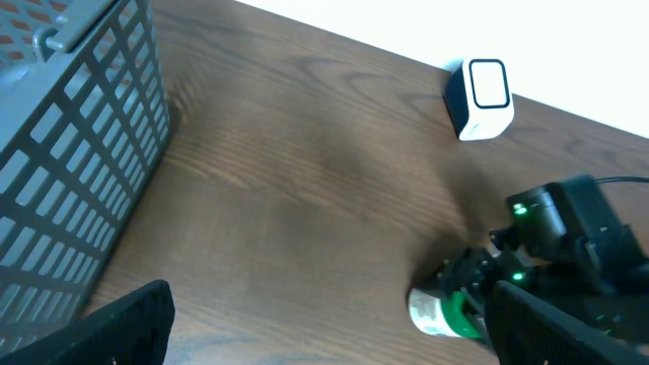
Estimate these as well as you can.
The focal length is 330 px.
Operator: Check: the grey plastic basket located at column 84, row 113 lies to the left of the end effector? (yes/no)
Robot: yes
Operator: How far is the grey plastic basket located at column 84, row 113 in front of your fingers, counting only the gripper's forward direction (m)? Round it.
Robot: roughly 0.17 m
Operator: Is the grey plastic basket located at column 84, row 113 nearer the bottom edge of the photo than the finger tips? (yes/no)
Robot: no
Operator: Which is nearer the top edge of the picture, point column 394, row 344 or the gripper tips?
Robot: the gripper tips
